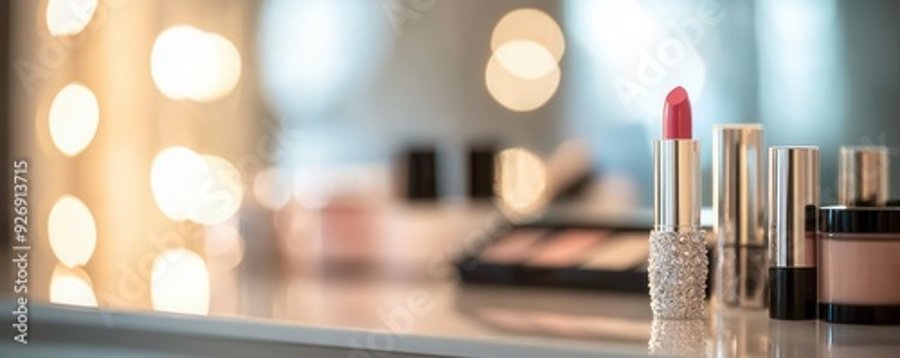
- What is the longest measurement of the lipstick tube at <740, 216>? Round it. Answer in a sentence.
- It measures roughly 3 inches.
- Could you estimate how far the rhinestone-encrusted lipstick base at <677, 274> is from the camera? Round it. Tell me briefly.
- Approximately 30 inches.
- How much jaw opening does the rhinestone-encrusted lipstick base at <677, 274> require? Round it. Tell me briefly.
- Somewhere near 1 inch.
